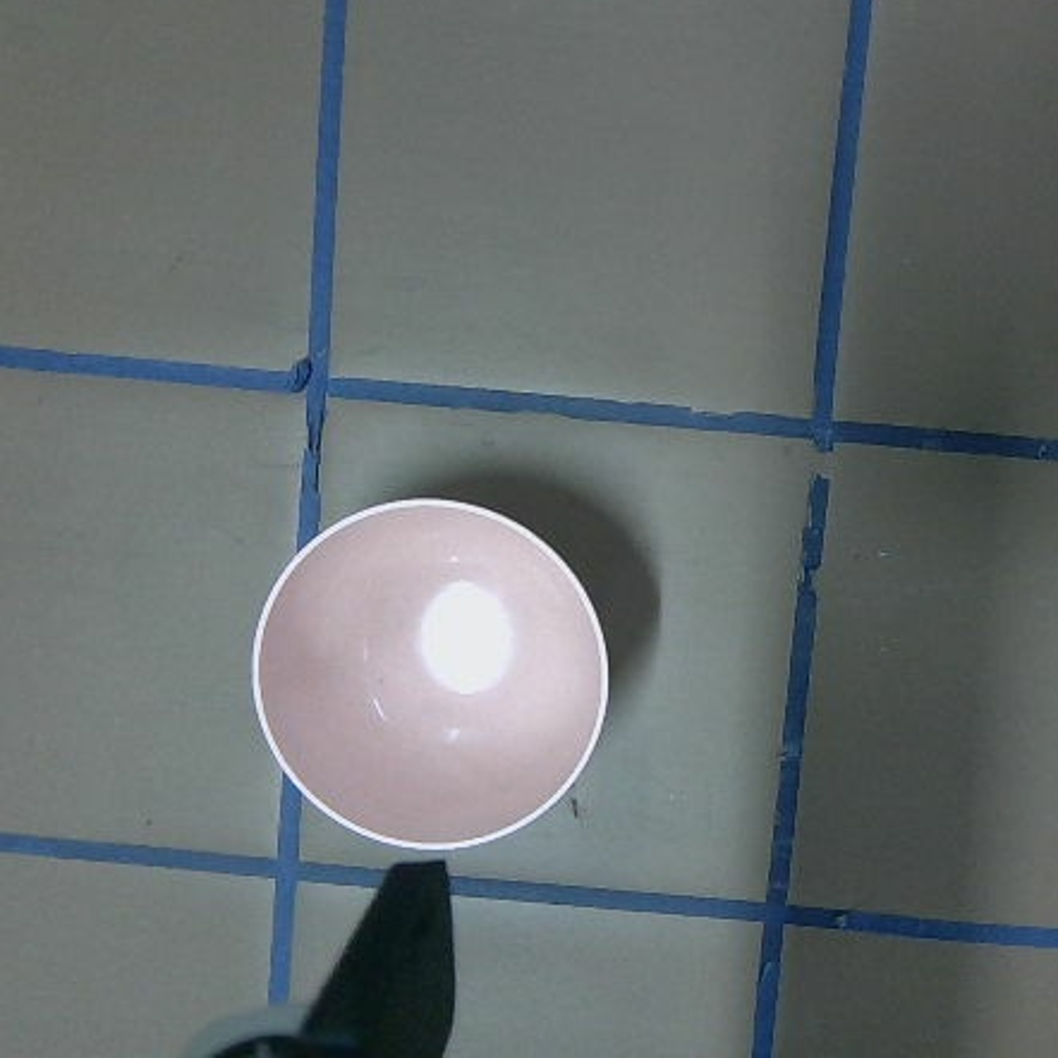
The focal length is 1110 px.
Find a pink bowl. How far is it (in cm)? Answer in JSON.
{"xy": [432, 669], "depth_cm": 52.6}
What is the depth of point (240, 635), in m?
0.534
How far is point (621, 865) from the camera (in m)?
0.542
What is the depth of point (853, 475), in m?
0.524
